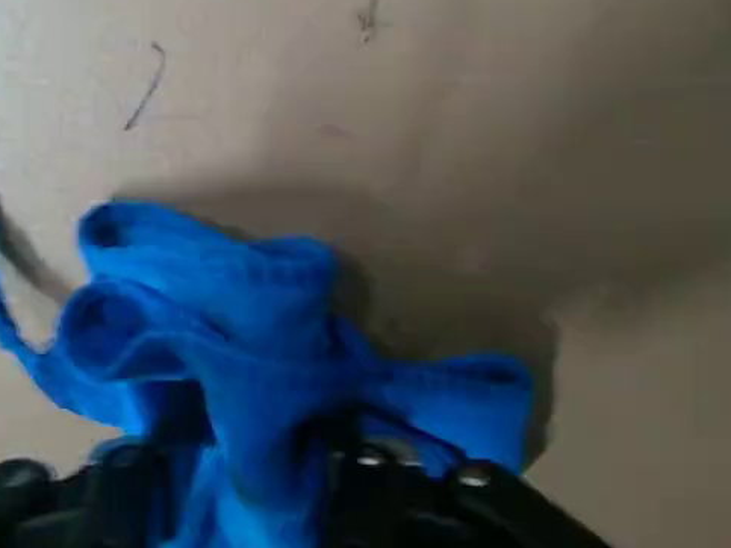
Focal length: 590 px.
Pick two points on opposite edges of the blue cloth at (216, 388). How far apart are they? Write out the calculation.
Actual size: about 12.8 cm
Edges: (22, 364), (523, 427)
Apparent size = sqrt((523 - 22)^2 + (427 - 364)^2) = 505 px
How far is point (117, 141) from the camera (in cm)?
12.6
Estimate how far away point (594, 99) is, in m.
0.12
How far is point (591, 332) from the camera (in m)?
0.16
